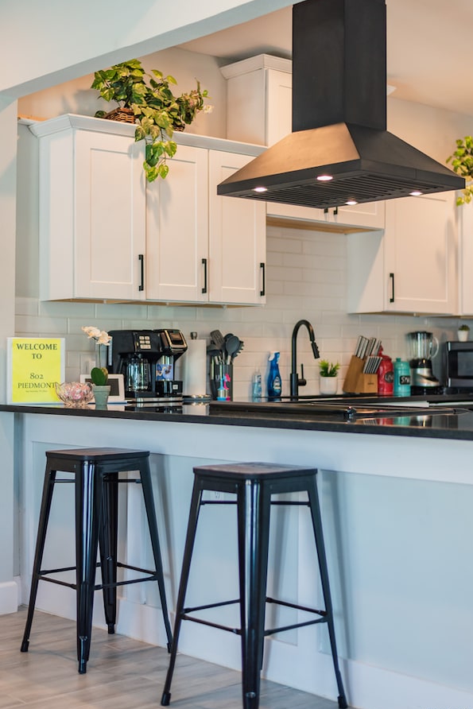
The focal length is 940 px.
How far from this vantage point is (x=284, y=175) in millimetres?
3517

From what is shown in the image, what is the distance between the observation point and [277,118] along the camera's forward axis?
505 cm

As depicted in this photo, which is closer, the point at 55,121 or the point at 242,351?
the point at 55,121

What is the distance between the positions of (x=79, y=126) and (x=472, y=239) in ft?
9.30

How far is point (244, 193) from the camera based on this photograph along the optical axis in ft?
12.3

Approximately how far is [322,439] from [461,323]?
382cm

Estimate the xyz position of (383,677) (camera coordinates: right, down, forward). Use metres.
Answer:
(0.45, 0.99, 2.88)

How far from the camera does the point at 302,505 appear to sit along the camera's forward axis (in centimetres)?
306

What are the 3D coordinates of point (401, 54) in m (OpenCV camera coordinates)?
(0.91, -1.65, 5.12)

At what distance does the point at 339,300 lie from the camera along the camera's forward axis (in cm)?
583

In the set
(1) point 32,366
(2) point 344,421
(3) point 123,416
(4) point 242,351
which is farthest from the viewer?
(4) point 242,351

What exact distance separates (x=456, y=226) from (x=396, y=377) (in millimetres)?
1073

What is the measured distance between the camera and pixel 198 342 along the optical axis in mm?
4977

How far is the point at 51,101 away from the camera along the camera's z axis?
15.4 ft

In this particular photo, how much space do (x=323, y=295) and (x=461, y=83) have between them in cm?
155

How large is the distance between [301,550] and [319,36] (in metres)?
2.02

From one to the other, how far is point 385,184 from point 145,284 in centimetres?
144

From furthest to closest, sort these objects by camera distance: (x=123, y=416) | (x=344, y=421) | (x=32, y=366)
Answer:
(x=32, y=366) → (x=123, y=416) → (x=344, y=421)

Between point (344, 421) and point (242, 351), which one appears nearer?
point (344, 421)

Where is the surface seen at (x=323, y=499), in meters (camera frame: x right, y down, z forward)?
(0.29, 0.48, 3.09)

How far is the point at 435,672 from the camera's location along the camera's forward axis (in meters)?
2.76

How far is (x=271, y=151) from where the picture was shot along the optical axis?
374 centimetres
